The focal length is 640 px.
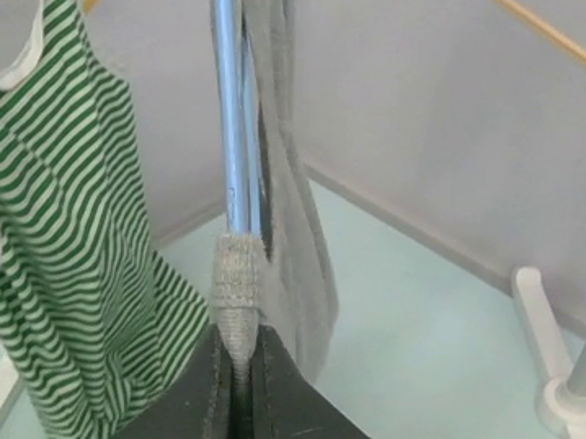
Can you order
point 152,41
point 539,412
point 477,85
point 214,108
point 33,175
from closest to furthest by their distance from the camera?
point 33,175
point 539,412
point 477,85
point 152,41
point 214,108

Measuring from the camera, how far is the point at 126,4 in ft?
2.348

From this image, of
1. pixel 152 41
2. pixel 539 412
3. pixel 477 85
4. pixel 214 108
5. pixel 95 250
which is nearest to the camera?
pixel 95 250

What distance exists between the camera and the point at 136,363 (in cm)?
60.8

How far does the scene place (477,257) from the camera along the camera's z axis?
817mm

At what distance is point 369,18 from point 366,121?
0.446 feet

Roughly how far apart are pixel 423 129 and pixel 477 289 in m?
0.203

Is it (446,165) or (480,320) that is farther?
(446,165)

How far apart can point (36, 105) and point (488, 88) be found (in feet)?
1.541

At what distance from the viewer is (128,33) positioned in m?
0.733

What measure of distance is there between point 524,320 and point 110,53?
0.555 metres

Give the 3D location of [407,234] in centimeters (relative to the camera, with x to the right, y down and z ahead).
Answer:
(15.0, 2.1, 86.0)

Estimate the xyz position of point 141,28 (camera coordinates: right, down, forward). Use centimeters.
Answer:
(-17.7, -22.0, 74.4)

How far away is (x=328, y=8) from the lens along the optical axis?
81.2 cm

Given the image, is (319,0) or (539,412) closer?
(539,412)

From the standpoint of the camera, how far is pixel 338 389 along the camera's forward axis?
65.9 centimetres

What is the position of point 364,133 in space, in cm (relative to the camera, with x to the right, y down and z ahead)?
(9.4, -11.4, 87.0)

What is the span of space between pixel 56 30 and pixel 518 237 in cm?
55.1

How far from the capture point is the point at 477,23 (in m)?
0.678

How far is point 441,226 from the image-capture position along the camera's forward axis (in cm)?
84.4

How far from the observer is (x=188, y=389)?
10.0 cm

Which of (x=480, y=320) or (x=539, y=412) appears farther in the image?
(x=480, y=320)

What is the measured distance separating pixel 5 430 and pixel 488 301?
552mm
